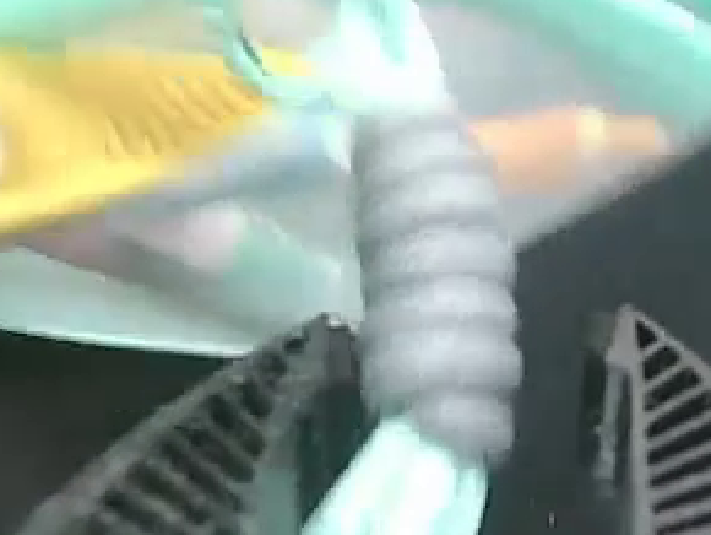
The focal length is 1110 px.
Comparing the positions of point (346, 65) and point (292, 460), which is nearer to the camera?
point (292, 460)

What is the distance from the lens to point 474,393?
0.13 m

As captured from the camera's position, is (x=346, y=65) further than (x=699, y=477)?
Yes

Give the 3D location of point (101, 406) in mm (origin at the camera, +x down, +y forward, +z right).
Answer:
(38, 321, -70)

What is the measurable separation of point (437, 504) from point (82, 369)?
219 mm

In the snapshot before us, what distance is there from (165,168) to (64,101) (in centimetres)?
1.6

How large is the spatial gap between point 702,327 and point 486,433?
0.29 meters

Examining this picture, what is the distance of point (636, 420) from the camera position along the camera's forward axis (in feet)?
0.34

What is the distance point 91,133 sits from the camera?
14.9cm

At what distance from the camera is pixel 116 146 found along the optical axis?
15.0 centimetres

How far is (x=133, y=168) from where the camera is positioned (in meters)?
0.15

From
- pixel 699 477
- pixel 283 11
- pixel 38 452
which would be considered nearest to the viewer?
pixel 699 477

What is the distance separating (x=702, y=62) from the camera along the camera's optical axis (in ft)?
0.55

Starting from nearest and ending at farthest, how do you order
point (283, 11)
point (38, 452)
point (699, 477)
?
point (699, 477), point (283, 11), point (38, 452)

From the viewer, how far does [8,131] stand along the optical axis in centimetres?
13.9

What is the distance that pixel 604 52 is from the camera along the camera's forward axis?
0.17 meters

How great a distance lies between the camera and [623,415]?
109mm

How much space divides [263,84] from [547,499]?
0.22 m

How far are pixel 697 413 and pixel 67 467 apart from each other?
0.24 metres

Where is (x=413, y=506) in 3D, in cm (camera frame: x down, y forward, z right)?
(2.6, 12.2, 0.6)

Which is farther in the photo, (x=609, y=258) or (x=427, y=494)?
(x=609, y=258)

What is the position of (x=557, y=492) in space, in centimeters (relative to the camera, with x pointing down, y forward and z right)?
(6.9, 34.4, 6.2)

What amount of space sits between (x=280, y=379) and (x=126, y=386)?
0.708ft
